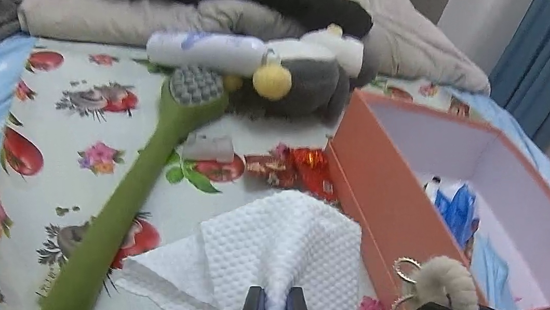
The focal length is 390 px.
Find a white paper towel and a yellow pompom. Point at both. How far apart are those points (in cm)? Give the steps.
White paper towel: pixel (281, 242), depth ≈ 17.1 cm
Yellow pompom: pixel (272, 79), depth ≈ 51.6 cm
Difference across the image ≈ 18.9 cm
Depth difference = 51.6 − 17.1 = 34.5 cm
Total distance = √(difference across the image² + depth difference²) = √(18.9² + 34.5²) = 39.3 cm
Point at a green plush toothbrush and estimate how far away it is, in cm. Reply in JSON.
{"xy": [194, 99], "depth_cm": 50.6}
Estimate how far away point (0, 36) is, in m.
0.539
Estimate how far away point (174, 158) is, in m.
0.470
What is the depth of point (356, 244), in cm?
19.6
